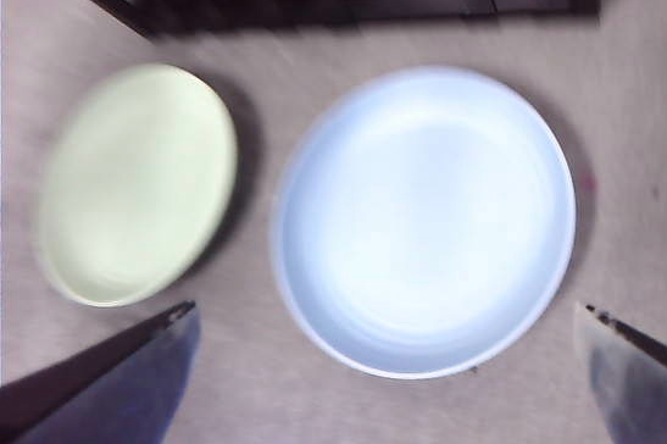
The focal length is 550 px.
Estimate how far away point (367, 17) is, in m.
0.419
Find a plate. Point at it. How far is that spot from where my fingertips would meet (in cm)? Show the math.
Where the fingertips would meet: at (399, 316), depth: about 13.4 cm
Plate: at (423, 223), depth: about 37.0 cm
Ahead = object depth - fingertip depth = 37.0 - 13.4 = 23.6 cm
Right of the fingertips: about 1.6 cm
Down from the fingertips: about -1.7 cm
Total distance = sqrt(ahead^2 + right^2 + down^2) = sqrt(23.6^2 + 1.6^2 + (-1.7)^2) = 23.7 cm
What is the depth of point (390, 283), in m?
0.367
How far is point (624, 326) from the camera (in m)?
0.119
